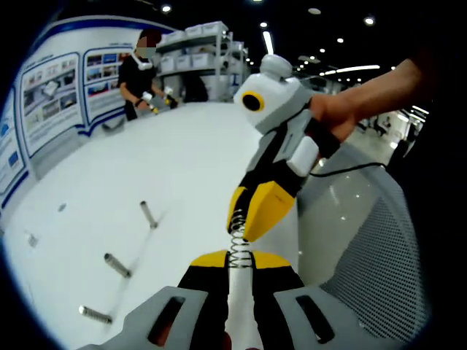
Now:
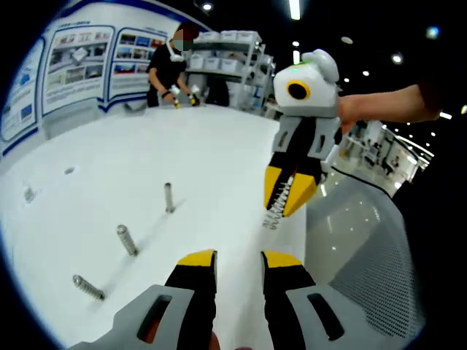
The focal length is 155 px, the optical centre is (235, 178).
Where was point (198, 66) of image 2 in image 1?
[170, 68]
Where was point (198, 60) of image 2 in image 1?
[168, 62]
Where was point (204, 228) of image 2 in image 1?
[188, 237]
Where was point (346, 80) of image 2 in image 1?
[322, 50]
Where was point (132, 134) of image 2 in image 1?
[113, 154]
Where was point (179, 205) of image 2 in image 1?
[161, 219]
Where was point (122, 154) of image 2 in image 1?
[105, 177]
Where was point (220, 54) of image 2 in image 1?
[190, 51]
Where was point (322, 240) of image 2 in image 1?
[318, 226]
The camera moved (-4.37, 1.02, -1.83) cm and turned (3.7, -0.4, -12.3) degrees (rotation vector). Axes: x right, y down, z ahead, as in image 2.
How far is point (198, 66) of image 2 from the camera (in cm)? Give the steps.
Same point in image 1: (170, 68)
Lens distortion: too large to triangulate
Depth by eye ≈ 208.9 cm
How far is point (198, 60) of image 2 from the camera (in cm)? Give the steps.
Same point in image 1: (168, 62)
Lens distortion: too large to triangulate
Depth by eye ≈ 203.5 cm
